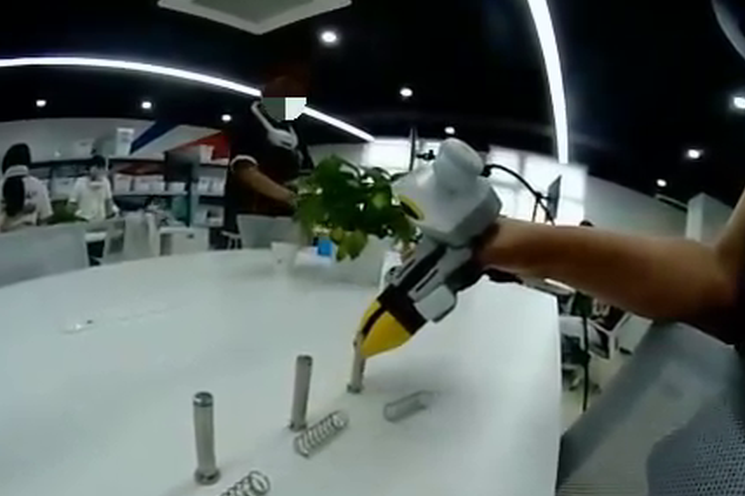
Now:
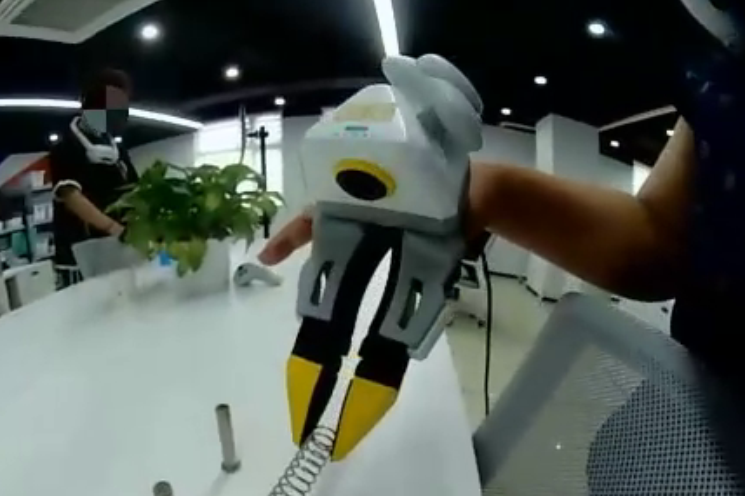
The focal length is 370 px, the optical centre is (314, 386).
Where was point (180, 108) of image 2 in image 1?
[354, 117]
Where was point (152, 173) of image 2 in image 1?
[328, 163]
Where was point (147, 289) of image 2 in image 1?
[302, 268]
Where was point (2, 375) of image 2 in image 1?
[156, 293]
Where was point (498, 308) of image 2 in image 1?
hidden
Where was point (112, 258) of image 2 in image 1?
[275, 233]
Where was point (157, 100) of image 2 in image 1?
[332, 104]
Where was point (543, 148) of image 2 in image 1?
[693, 228]
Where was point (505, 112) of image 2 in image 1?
[661, 184]
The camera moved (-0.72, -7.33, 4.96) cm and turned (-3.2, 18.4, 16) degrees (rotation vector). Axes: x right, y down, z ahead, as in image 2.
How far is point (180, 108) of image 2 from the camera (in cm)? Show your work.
In image 1: (354, 117)
Lens distortion: too large to triangulate
Depth ≈ 360.3 cm
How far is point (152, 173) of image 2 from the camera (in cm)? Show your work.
In image 1: (328, 163)
Lens distortion: too large to triangulate
Depth ≈ 64.9 cm
